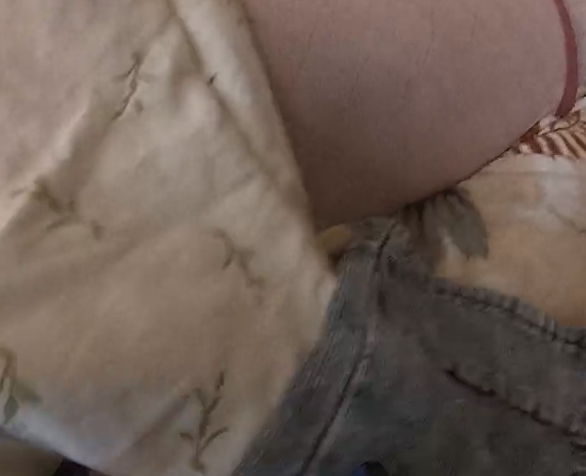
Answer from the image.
please estimate depth for the point at (551, 228) Answer: 9.6in
Work out how far the point at (8, 392) is from the point at (126, 187). Answer: 2.3in
how far away is the point at (4, 336) from the point at (551, 228) Answer: 11.0in
Depth estimate for the point at (126, 187), please. Answer: 4.1in
Find the depth of the point at (418, 70). Answer: 8.5in
Who is nearer to the camera, the point at (358, 53) or the point at (503, 407)? Answer: The point at (503, 407)
Are the camera and the point at (8, 392) separated by more than 5in? Answer: No
Give me the range from the camera to the point at (4, 336). Answer: 2.7in
